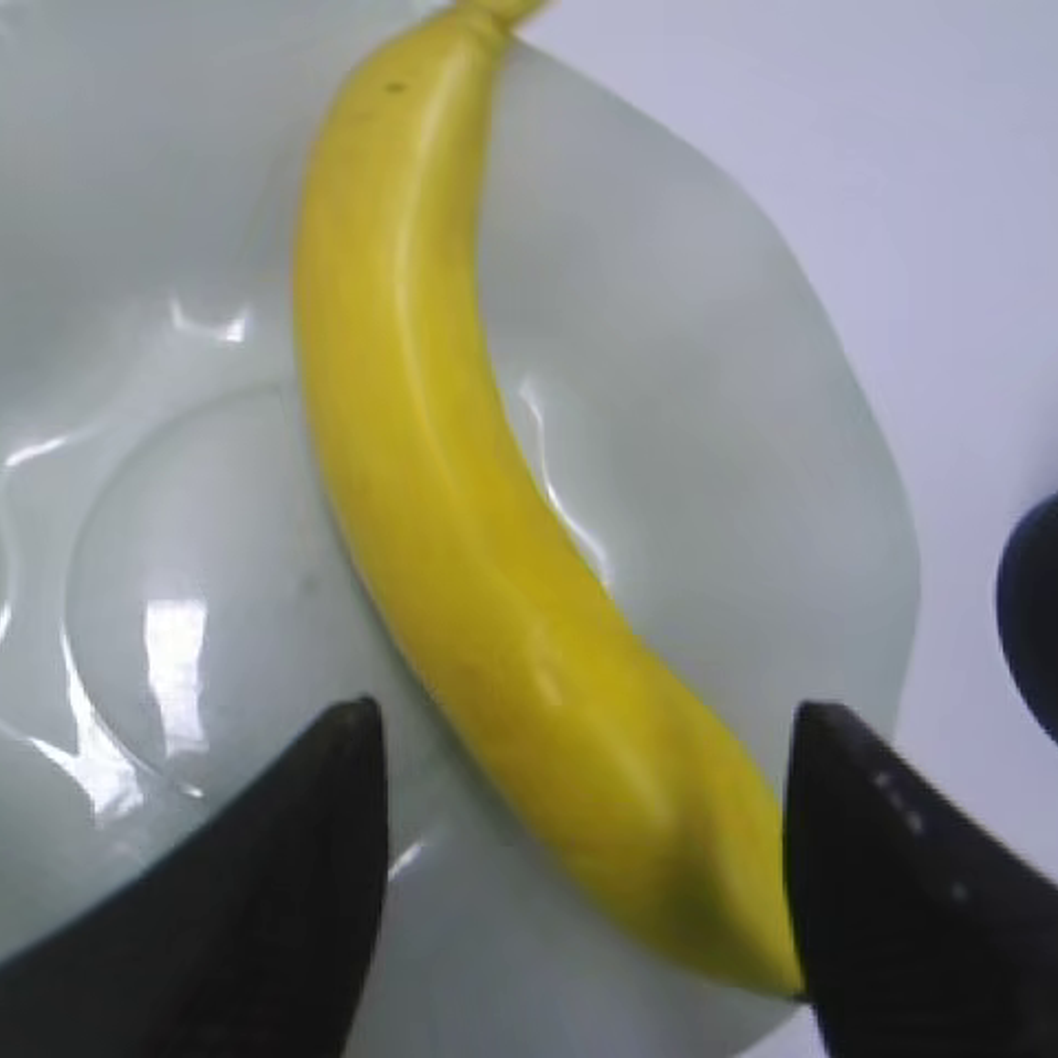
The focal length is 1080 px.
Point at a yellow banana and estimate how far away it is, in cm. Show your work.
Position in the image: (455, 510)
Endpoints: (378, 49), (637, 940)
Apparent size = √((637 − 378)² + (940 − 49)²) = 928 px
Physical size ≈ 16.6 cm
Depth = focal length × physical size ÷ apparent size = 1080 × 16.6 ÷ 928 = 19.3 cm
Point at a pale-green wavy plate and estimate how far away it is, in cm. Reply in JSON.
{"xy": [78, 329], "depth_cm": 21.5}
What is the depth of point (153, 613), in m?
0.213
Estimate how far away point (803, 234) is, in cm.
28.3
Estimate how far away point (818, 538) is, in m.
0.202
